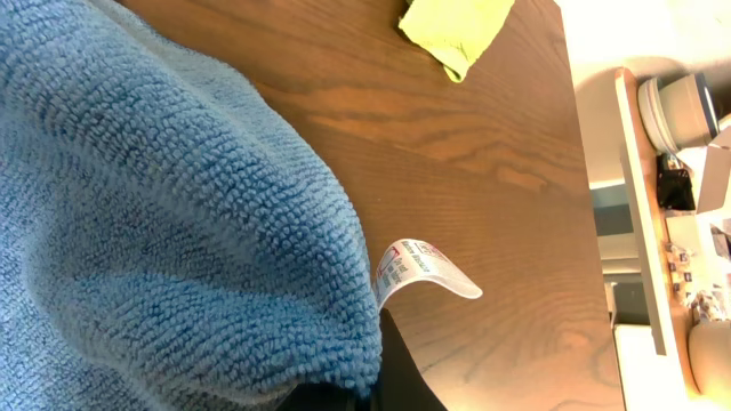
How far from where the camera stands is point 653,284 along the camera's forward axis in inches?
27.75

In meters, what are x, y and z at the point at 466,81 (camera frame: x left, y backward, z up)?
(-0.105, -0.371, 0.123)

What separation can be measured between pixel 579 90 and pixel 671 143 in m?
0.234

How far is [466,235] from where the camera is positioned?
323 millimetres

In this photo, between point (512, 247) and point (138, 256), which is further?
point (512, 247)

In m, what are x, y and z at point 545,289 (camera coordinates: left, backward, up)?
(-0.199, -0.401, -0.093)

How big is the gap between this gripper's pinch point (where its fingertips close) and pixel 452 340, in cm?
21.6

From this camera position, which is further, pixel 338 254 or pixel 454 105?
pixel 454 105

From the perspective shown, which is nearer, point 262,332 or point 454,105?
point 262,332

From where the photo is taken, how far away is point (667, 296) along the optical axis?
2.296 feet

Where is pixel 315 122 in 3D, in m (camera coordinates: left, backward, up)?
(0.030, -0.238, 0.052)

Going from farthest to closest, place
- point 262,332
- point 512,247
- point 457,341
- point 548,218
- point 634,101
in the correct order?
point 634,101, point 548,218, point 512,247, point 457,341, point 262,332

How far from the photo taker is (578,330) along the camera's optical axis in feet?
1.441

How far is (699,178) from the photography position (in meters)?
0.831

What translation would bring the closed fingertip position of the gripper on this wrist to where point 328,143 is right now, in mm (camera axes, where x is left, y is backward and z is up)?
(22, -146, 74)

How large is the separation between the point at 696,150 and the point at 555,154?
0.607 meters

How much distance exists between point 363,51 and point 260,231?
249 millimetres

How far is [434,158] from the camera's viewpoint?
1.027 ft

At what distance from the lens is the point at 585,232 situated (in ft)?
1.673

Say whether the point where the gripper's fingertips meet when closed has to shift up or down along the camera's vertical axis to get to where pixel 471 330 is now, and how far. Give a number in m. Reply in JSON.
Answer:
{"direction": "down", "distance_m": 0.069}

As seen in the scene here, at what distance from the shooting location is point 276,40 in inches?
9.05

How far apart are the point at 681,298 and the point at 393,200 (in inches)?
31.09

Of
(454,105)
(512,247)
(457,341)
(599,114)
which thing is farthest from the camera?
(599,114)

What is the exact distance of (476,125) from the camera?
36.9cm

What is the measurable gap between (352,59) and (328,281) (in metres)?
0.238

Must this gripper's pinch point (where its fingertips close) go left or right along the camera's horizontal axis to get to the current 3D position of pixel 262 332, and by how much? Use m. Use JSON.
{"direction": "left", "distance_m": 0.017}
